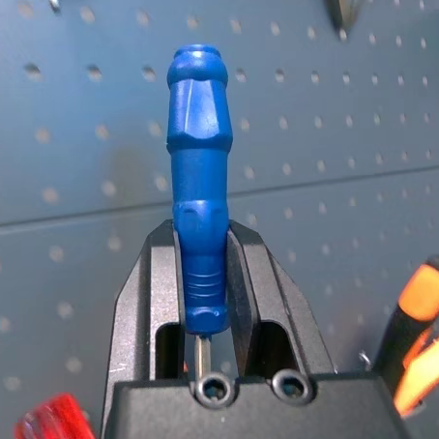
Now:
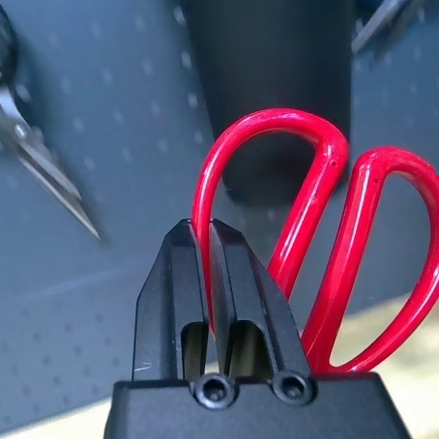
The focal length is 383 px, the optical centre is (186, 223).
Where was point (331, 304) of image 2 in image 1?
moved
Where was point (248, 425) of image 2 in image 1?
on the gripper
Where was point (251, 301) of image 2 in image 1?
on the gripper
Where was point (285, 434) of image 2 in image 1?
on the gripper
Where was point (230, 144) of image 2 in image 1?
moved
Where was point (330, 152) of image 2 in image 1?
moved
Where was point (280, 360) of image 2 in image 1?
on the gripper
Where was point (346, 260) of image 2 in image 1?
moved
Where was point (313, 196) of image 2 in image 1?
moved
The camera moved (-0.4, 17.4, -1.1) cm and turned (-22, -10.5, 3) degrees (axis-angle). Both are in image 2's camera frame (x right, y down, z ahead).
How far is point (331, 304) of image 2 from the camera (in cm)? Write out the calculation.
Match in image 1: it moved, so can't triangulate
Depth by eye ≈ 11.2 cm
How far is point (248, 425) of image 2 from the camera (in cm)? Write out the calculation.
Match in image 1: it moves with the camera, so can't triangulate
Depth by eye ≈ 6.0 cm
